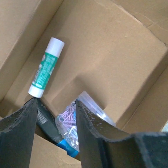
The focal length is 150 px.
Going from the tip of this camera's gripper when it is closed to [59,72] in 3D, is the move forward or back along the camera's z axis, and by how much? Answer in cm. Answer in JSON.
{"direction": "forward", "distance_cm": 6.8}

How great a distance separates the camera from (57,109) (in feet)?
0.73

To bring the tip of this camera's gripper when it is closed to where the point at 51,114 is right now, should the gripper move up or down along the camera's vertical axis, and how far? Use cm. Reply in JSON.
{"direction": "down", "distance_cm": 2.6}

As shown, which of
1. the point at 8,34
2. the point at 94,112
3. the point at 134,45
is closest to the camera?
the point at 8,34

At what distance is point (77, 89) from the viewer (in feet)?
0.73

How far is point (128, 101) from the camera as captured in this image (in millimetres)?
239

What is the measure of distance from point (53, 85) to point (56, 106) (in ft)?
0.10

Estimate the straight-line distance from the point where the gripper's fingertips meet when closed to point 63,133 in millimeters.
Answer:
71

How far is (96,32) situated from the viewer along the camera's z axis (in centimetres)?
21.7

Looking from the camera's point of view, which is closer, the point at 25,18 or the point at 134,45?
the point at 25,18

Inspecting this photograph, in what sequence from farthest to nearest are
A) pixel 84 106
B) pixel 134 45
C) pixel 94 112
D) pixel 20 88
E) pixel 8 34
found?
pixel 134 45 > pixel 20 88 > pixel 94 112 > pixel 8 34 > pixel 84 106

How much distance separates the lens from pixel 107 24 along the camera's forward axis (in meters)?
0.22

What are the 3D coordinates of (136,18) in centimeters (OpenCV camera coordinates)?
(7.3, -9.2, 22.4)

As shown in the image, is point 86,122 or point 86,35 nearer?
point 86,122

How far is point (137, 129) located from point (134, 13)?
158mm

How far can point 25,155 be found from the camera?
0.09m

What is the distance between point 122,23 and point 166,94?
11.3cm

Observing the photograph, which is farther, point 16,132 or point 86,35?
point 86,35

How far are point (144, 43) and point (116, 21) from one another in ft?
0.17

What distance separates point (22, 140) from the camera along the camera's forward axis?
0.08 metres

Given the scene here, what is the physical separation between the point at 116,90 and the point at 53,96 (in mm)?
93

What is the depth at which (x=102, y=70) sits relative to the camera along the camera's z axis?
22.6 centimetres

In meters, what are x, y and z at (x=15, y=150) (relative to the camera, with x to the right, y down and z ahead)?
(-0.034, 0.033, 0.071)

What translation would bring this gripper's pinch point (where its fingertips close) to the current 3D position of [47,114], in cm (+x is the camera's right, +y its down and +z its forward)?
(-2.5, 2.5, 6.1)

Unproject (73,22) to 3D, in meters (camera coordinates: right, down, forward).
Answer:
(-0.015, -0.086, 0.210)

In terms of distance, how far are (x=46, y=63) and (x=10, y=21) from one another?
0.216 feet

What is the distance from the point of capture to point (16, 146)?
0.239ft
